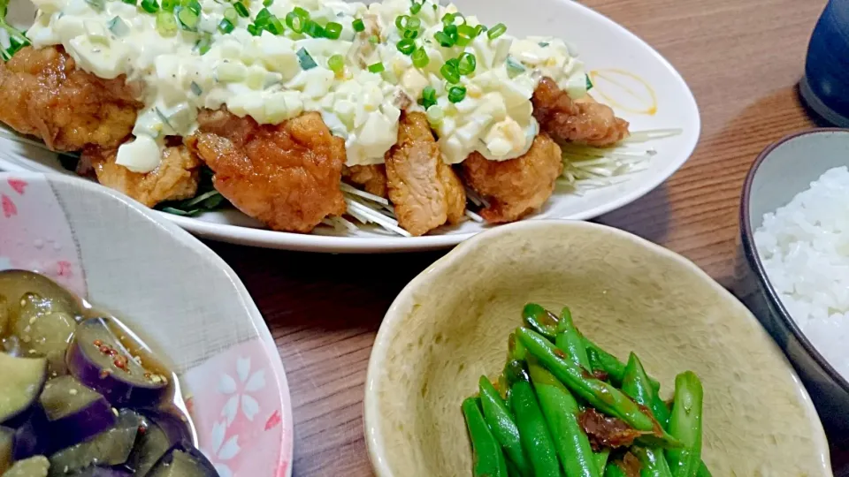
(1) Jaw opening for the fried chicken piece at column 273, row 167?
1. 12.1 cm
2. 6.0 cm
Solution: 2
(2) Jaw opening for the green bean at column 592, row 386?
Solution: 0.8 cm
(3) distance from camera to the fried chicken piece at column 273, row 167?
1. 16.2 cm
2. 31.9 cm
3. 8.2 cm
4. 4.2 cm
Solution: 2
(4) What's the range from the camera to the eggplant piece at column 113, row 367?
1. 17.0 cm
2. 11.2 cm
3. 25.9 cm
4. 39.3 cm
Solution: 3
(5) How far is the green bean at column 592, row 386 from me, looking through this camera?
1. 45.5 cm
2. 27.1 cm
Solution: 2
